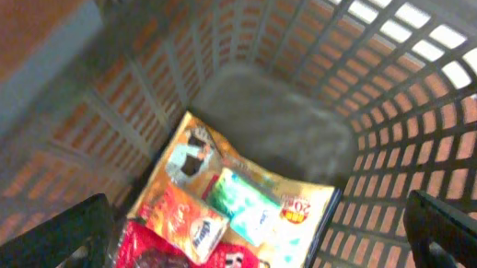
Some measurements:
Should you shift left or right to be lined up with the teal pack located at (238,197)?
left
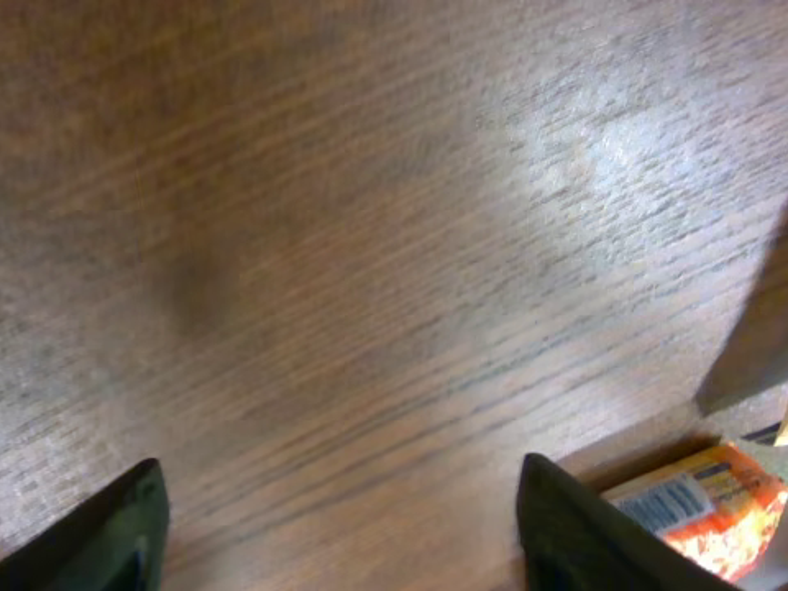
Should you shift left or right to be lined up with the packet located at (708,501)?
right
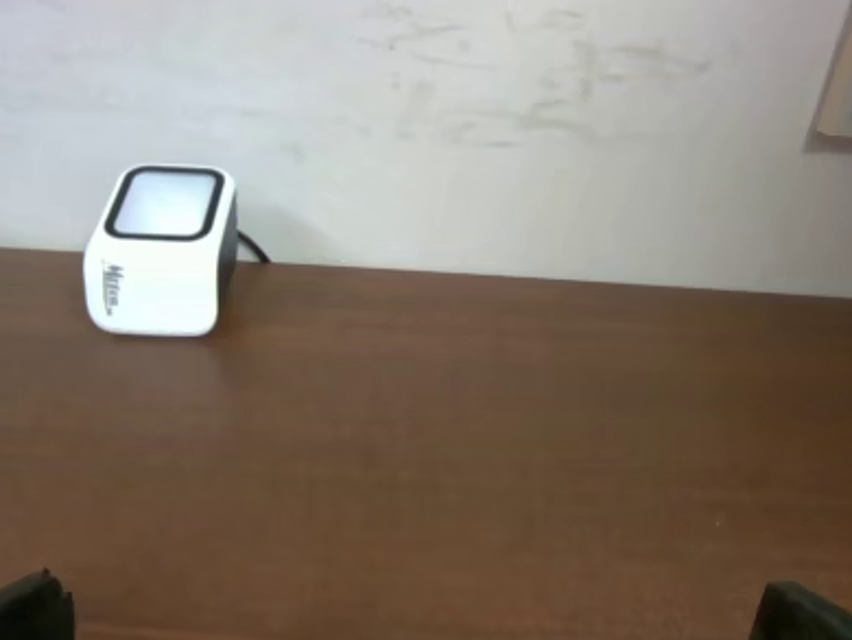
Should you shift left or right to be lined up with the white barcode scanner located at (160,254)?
left
